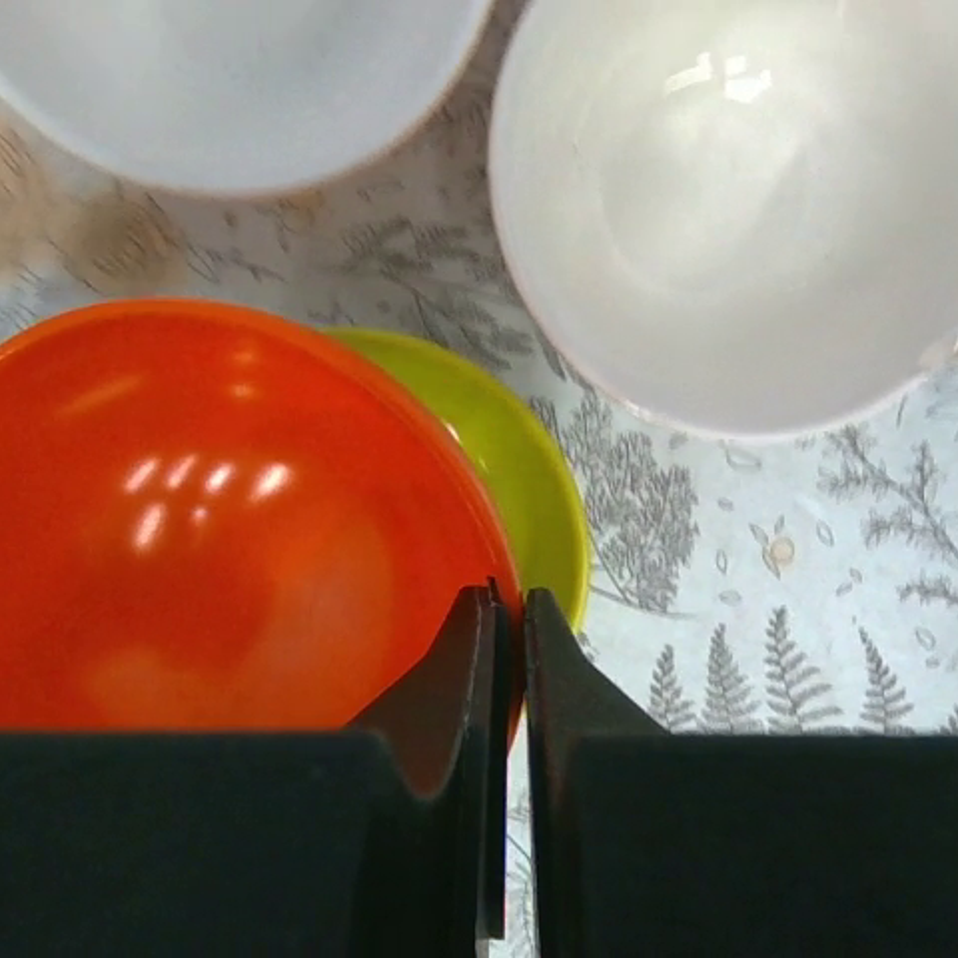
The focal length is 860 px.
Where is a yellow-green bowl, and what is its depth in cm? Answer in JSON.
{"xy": [507, 444], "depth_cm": 20.2}
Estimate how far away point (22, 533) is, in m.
0.157
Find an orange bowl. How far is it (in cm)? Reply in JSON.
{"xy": [196, 519], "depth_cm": 16.7}
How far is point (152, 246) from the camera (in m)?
0.232
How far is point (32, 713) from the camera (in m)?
0.160
